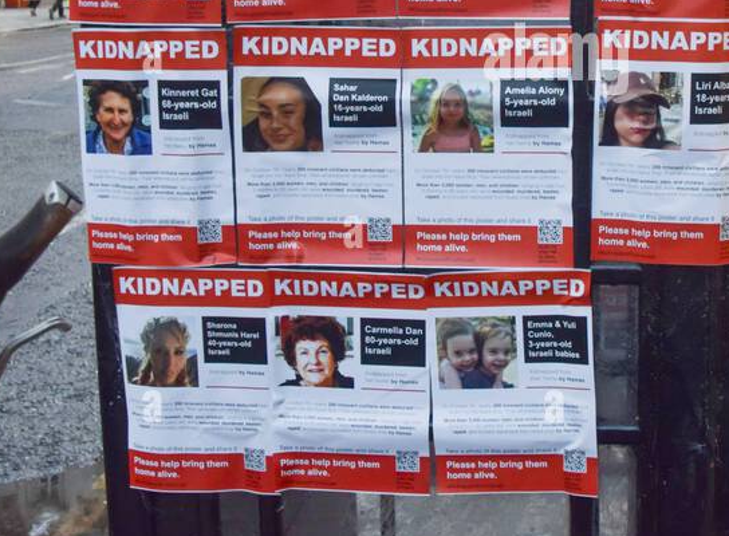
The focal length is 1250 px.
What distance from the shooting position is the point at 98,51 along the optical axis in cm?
205

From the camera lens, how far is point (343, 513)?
7.76 feet

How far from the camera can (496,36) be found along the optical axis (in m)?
1.87

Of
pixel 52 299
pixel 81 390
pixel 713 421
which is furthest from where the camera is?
pixel 52 299

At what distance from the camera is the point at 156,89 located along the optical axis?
80.2 inches

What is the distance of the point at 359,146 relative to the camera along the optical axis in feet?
6.52

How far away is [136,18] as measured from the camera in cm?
202

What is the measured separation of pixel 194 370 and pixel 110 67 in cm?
51

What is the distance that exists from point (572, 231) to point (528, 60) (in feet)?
0.89

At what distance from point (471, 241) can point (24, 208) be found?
300 inches

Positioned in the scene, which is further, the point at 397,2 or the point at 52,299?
the point at 52,299

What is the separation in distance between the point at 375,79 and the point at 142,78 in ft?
1.23

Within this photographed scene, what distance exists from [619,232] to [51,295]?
5427mm

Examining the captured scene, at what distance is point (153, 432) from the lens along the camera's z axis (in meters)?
2.14

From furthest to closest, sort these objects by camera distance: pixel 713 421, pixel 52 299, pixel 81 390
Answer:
pixel 52 299, pixel 81 390, pixel 713 421

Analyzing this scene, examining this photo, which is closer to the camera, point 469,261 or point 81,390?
point 469,261

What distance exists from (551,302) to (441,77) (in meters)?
0.39

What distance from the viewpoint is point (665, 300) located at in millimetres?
1898

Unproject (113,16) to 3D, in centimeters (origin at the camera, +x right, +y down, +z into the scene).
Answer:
(-39, -40, 203)

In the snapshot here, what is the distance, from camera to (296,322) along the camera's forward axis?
2.06 meters

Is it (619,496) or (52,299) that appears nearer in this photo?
(619,496)

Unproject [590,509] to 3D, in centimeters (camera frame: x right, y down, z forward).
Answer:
(36, 38, 201)

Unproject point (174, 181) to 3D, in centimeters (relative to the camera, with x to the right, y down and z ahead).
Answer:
(-30, -14, 207)
